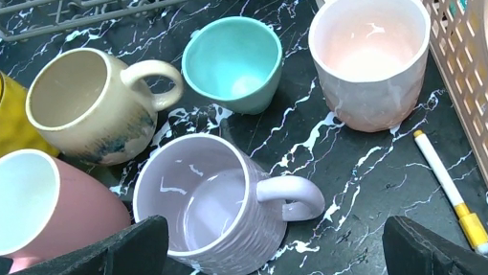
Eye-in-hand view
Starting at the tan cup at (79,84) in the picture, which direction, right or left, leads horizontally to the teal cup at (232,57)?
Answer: Right
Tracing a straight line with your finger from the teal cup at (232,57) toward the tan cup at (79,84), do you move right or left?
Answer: Left
